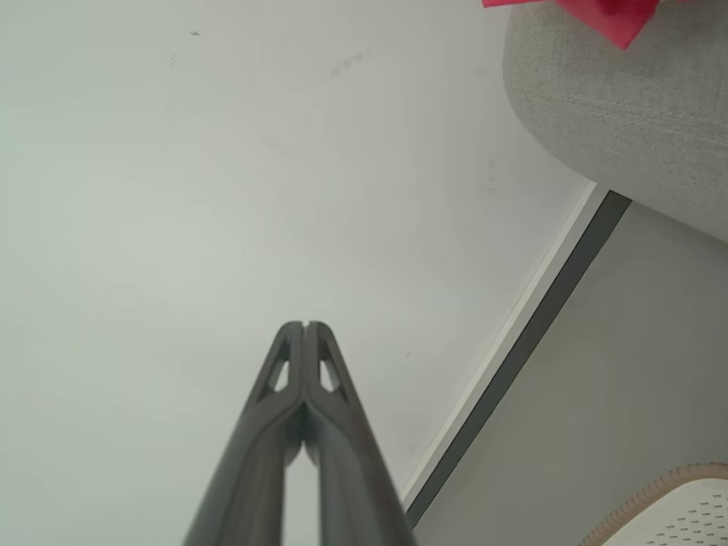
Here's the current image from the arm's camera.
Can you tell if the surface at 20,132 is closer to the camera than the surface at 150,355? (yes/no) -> yes
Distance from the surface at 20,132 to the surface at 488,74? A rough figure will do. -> 54 cm
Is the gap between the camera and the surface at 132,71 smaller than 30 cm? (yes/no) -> no
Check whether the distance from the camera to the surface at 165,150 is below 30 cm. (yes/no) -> no
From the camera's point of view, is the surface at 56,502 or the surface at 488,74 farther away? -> the surface at 56,502
